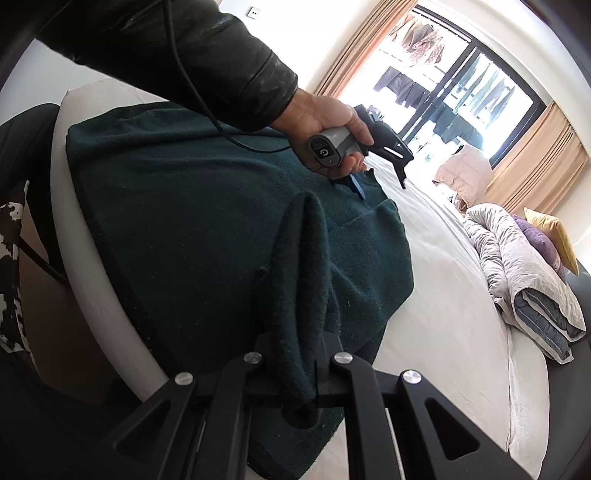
Question: For this image, determine the depth of the spot at pixel <405, 136>. No need to be exact.
Answer: 2.08 m

Question: If you measured from the camera, how much farther would the spot at pixel <179, 172> be than the spot at pixel <208, 391>? No need to be exact.
Answer: 0.12 m

Question: Is the spot at pixel <150, 129> at less than 0.3 m from the camera? Write 1 for yes and 0 for no.
Answer: 1

